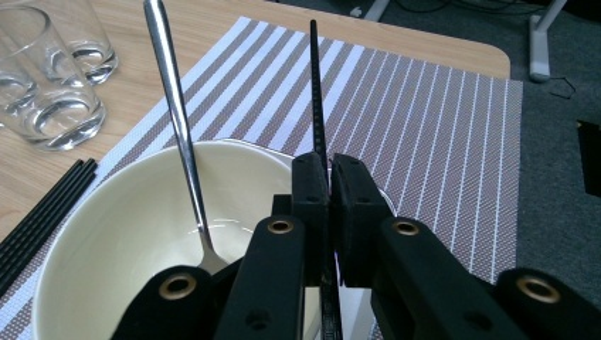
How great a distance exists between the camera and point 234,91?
28.7 centimetres

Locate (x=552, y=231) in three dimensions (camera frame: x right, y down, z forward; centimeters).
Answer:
(71.7, 17.6, 86.7)

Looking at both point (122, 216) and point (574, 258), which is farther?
point (574, 258)

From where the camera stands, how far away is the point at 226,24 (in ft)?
1.160

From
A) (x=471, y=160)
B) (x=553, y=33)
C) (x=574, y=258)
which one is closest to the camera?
(x=471, y=160)

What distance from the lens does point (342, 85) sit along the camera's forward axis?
28.9cm

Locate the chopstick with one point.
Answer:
(313, 85)

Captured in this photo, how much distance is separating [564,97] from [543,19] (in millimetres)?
427

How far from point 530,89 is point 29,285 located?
1.532m

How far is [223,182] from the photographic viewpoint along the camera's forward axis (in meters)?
0.174

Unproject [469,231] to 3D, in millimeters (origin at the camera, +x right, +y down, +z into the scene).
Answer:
(114, 41, 205)

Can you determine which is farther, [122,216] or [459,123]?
[459,123]

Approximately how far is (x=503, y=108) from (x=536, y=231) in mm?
808

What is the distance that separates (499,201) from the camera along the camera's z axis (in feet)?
0.712

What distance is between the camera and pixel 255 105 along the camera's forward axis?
0.905 feet

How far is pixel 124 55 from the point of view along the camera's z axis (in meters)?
0.323

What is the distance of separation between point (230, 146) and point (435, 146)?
168 millimetres

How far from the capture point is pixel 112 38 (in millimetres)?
342
